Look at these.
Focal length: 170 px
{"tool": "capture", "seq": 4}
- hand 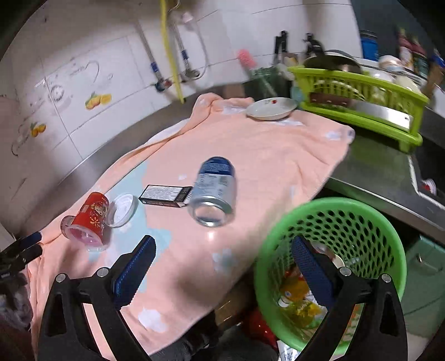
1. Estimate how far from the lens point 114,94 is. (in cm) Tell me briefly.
44.8cm from the camera.
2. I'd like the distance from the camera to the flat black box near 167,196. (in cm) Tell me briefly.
Roughly 32.4cm.
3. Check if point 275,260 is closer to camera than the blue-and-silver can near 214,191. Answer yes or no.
no
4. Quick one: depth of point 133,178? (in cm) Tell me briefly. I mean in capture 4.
Roughly 46.6cm from the viewpoint.
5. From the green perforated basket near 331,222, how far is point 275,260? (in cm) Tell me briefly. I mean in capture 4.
The distance is about 14.7cm.
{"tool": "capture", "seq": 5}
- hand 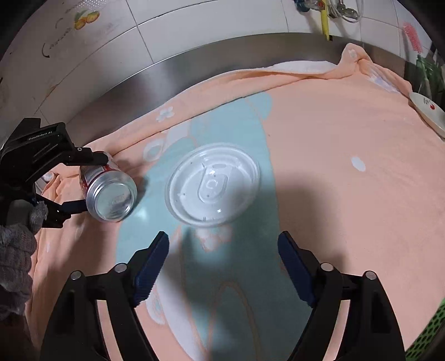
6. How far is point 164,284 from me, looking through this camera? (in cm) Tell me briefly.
Approximately 13.0cm.
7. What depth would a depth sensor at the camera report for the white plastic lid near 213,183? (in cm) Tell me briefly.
18.3cm or so.
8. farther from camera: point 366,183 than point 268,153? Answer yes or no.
no
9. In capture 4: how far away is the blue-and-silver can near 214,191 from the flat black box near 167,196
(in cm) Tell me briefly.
About 13.2cm.
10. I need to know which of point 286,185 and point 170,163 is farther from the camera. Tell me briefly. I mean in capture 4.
The farther one is point 170,163.
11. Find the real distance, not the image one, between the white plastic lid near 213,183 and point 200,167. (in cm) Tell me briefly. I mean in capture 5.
roughly 2.9cm
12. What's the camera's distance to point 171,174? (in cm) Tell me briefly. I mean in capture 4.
Point 171,174 sits about 42.1cm away.
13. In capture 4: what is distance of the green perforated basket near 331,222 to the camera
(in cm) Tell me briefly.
Depth: 30.0cm.
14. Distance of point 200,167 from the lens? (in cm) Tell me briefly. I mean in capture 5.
I'd say 19.9cm.
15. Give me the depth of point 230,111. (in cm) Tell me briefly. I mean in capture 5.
Roughly 26.9cm from the viewpoint.
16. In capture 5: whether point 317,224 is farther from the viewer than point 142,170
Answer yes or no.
no
